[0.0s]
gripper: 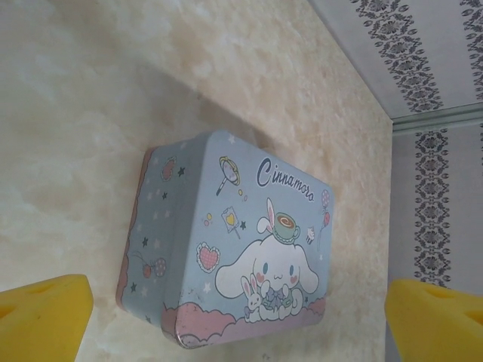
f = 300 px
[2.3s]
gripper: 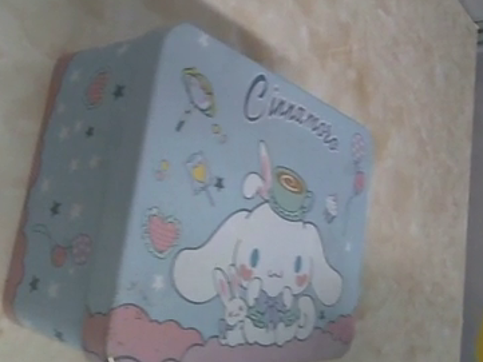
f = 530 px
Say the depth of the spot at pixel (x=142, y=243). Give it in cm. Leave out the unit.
18.1
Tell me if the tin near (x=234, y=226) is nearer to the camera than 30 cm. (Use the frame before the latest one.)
Yes.
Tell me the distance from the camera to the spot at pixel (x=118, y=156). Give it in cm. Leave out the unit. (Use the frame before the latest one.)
21.4
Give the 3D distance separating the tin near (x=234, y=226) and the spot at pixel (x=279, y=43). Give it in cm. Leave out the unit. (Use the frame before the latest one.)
28.5
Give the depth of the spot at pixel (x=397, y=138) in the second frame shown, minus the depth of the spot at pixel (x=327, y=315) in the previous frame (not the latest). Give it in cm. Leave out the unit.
10.1
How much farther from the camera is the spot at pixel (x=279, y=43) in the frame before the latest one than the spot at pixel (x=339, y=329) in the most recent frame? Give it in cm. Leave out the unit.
8.7
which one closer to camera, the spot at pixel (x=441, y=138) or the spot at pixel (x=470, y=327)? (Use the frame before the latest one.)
spot at pixel (x=470, y=327)
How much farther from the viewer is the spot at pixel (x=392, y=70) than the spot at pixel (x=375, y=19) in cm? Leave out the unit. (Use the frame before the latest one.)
11.6
